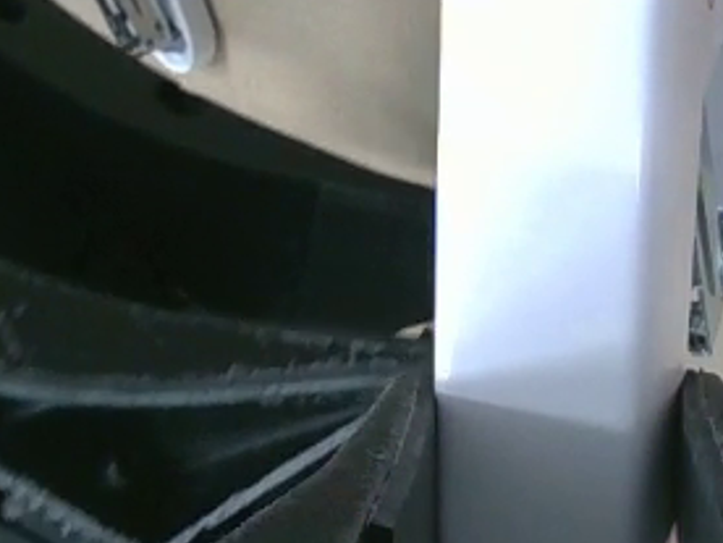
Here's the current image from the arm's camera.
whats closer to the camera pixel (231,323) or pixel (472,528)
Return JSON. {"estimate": "pixel (472,528)"}
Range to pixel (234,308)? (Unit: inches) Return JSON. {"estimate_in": 8.8}
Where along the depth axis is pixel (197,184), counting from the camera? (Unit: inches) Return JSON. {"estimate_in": 8.1}
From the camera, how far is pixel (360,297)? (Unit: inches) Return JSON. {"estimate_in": 8.7}
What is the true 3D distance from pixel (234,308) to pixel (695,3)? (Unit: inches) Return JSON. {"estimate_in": 5.1}
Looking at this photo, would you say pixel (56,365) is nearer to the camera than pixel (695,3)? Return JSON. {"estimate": false}
